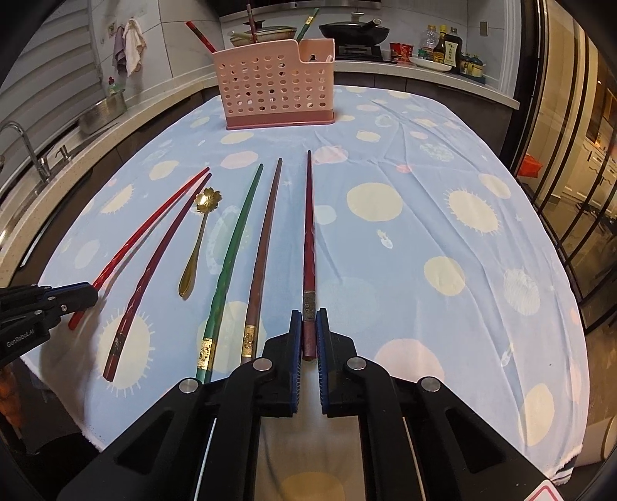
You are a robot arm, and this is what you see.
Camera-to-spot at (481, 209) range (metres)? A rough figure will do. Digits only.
0.20
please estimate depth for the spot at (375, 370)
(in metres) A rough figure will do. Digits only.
0.07
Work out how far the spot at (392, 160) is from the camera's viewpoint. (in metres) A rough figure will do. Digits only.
0.25
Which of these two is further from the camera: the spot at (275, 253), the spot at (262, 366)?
spot at (275, 253)
